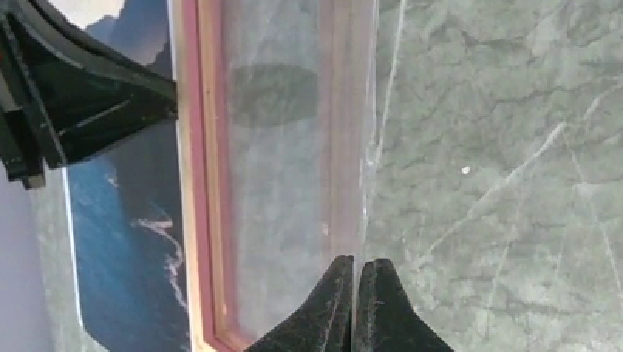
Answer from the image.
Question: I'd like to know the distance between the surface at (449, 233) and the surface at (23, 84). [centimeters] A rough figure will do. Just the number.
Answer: 22

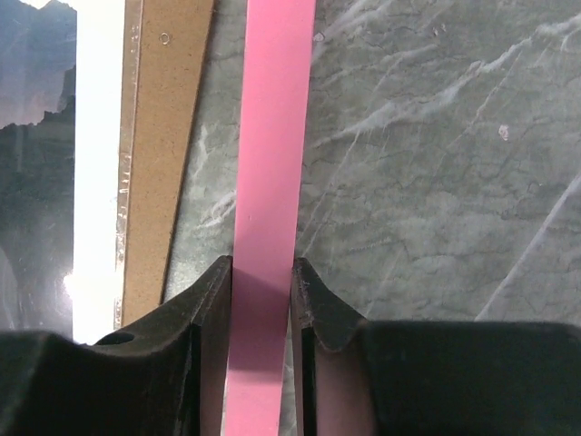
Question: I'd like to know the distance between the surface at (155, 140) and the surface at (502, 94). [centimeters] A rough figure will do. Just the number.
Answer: 12

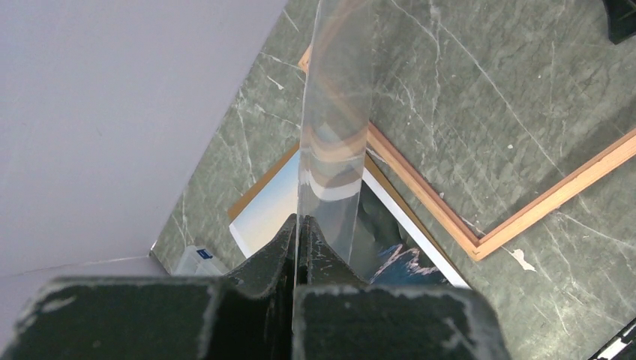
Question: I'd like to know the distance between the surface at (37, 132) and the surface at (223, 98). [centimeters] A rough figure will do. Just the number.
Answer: 31

